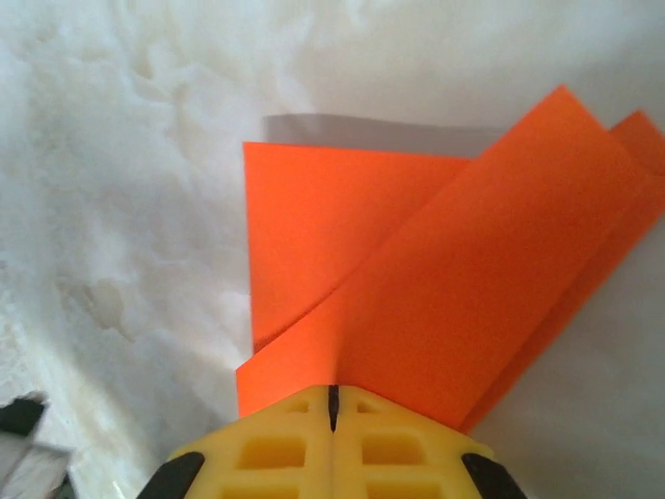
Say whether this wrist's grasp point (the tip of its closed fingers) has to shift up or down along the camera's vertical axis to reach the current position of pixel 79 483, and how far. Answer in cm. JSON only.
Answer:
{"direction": "down", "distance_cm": 11.9}

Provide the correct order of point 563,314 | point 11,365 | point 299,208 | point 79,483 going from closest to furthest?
1. point 563,314
2. point 299,208
3. point 79,483
4. point 11,365

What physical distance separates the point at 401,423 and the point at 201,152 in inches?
3.71

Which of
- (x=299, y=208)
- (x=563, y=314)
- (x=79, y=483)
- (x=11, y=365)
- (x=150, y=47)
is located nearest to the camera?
(x=563, y=314)

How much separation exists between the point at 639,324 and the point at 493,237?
2.6 cm

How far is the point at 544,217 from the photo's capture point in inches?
2.64

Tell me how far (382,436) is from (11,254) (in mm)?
286

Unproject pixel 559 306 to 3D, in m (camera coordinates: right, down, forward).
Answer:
(0.039, 0.009, 0.070)

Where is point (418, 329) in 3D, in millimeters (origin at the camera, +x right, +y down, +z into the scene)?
(17, 15, 83)

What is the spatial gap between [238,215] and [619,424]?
0.325 ft

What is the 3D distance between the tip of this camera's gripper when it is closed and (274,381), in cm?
2.5

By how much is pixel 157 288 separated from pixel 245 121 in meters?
0.080

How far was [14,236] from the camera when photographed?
0.248 metres

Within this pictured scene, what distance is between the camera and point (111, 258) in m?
0.173

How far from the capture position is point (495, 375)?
77 mm

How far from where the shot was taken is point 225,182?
0.118 meters

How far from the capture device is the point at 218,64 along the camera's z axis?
0.361ft

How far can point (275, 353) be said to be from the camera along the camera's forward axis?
0.363ft

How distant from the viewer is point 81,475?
0.264 meters

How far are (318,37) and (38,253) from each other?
21.8 centimetres

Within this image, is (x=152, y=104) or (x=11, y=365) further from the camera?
(x=11, y=365)

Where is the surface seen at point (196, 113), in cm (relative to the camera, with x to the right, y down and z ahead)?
(-4.0, -4.1, 12.0)

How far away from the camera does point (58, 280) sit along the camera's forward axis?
0.217m

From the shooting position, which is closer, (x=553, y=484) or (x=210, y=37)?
(x=553, y=484)

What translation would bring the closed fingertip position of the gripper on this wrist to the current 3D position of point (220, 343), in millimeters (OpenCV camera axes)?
(-38, -5, 43)

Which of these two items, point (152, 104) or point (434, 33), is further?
point (152, 104)

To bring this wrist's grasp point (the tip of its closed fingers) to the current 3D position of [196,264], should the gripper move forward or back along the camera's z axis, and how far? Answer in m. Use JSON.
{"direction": "forward", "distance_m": 0.042}
